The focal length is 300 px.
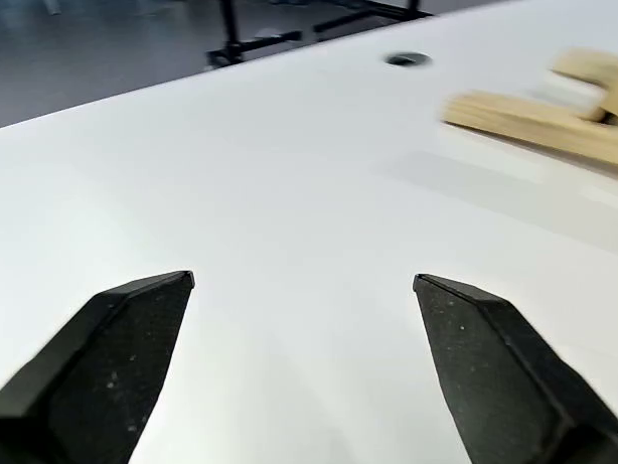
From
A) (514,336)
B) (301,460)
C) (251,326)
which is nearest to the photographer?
(514,336)

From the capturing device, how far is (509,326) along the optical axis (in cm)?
6.1

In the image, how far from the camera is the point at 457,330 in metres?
0.07

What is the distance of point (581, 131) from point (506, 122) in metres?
0.06

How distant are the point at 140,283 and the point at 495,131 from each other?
0.34 m

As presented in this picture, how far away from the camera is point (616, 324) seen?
0.528 feet

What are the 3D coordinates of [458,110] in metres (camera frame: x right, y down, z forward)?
(0.158, -0.128, 0.335)

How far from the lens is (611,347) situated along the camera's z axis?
151 mm

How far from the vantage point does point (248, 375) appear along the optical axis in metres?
0.15

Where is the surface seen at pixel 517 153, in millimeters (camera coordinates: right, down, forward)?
(197, -74, 295)

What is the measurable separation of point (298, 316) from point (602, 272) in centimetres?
19.3

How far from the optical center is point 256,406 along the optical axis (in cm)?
14.1

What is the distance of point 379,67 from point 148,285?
1.607ft

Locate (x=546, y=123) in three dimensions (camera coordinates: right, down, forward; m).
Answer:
(0.211, -0.096, 0.280)

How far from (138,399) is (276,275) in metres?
0.13

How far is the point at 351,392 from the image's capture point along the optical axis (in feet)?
0.47

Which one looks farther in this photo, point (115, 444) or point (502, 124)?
point (502, 124)

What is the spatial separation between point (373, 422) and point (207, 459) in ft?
0.24

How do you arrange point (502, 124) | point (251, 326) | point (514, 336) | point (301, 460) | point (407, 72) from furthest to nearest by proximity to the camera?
point (407, 72) → point (502, 124) → point (251, 326) → point (301, 460) → point (514, 336)

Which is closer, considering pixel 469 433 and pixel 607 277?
pixel 469 433

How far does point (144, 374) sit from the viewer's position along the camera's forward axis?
0.235 ft

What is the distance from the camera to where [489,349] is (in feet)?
0.20

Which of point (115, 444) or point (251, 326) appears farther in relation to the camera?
point (251, 326)
